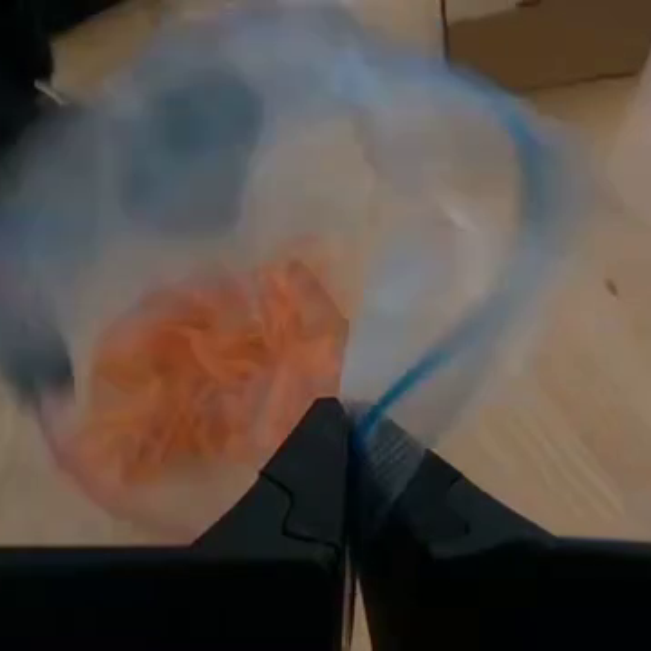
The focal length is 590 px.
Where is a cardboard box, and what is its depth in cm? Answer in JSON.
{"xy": [539, 44], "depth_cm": 30.7}
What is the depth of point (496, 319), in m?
0.276
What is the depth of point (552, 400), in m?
0.252
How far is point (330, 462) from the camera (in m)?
0.078
